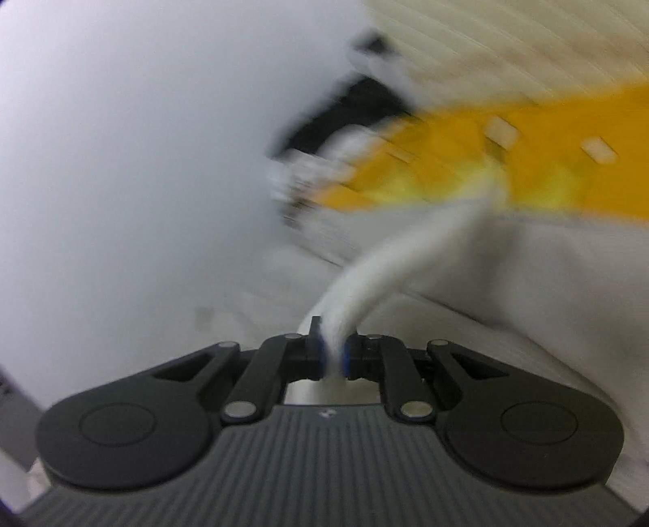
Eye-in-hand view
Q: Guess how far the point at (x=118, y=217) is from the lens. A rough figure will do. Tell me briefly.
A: Roughly 0.83 meters from the viewpoint.
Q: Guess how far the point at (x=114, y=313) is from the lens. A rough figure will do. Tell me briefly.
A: Roughly 0.88 meters from the viewpoint.
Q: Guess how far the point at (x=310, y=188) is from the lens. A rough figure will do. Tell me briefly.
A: Roughly 0.80 meters from the viewpoint.
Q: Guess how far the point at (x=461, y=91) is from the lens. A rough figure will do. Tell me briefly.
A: Roughly 0.44 meters from the viewpoint.
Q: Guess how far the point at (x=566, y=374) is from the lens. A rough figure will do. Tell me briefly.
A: Roughly 0.13 meters from the viewpoint.
